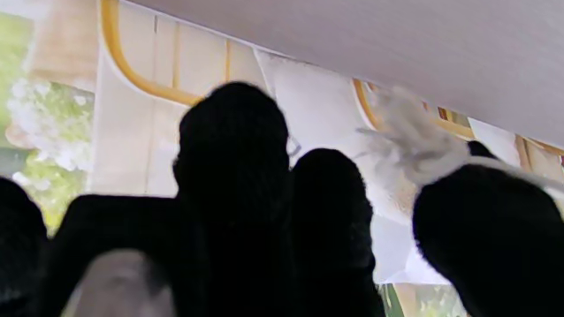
- the spot at (356,3) depth estimate: 35.5 centimeters
- estimated 3D distance, the spot at (391,29) to the spot at (461,96): 18.3 centimeters
- depth reading for the spot at (508,3): 35.3 centimeters
- how much farther the spot at (461,96) is than the spot at (510,7): 18.3 centimeters
- the spot at (461,97) vs the spot at (75,177) depth delta: 22.8 centimeters
- the spot at (391,29) depth estimate: 39.2 centimeters
- range the spot at (508,3) to the spot at (356,3): 9.6 centimeters
